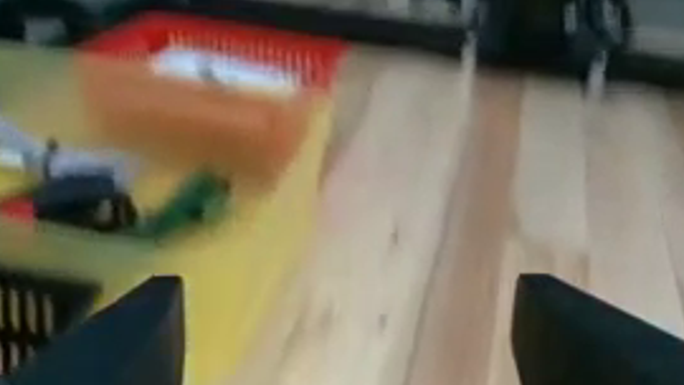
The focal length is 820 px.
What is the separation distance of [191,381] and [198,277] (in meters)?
0.05

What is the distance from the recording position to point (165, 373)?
0.09m

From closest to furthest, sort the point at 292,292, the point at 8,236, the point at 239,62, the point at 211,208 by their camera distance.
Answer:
the point at 8,236 < the point at 292,292 < the point at 211,208 < the point at 239,62

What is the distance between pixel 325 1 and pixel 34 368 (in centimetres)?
78.8

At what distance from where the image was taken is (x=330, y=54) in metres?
0.56

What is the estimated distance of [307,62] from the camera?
56.4cm

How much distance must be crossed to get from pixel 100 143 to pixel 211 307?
0.711 ft

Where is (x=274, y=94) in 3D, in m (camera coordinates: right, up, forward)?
(-0.039, 0.055, 0.461)

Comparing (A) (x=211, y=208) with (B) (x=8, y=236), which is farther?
(A) (x=211, y=208)

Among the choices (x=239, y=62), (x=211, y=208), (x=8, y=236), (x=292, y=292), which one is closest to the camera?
(x=8, y=236)

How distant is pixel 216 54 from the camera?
1.913 feet

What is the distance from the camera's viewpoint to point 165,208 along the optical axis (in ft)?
1.37

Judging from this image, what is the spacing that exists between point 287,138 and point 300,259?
0.08 metres

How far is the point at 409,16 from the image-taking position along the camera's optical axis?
0.81m

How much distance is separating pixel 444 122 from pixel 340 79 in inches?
4.20

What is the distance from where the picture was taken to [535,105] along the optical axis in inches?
26.01

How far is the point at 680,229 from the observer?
0.49 metres

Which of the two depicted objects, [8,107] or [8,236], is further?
[8,107]

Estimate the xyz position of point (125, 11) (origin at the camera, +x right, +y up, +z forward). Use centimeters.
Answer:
(-20.2, 16.8, 74.3)

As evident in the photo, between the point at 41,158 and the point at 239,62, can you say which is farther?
the point at 239,62

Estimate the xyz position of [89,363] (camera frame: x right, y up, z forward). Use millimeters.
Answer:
(-24, -16, 77)

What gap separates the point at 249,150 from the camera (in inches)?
18.64

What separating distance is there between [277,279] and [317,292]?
2.1cm
